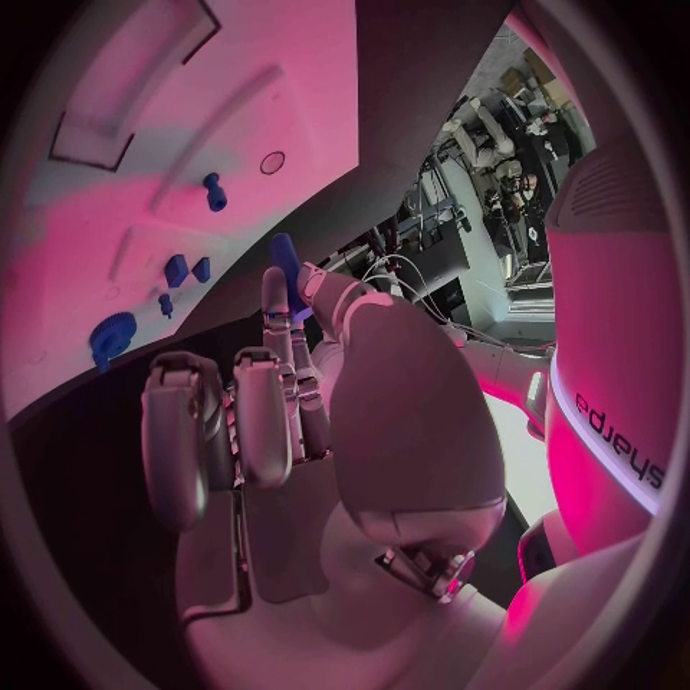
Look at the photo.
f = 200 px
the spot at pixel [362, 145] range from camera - 18.0cm
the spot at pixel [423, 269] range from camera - 131.1cm
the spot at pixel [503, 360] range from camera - 32.4cm
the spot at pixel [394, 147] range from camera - 20.7cm
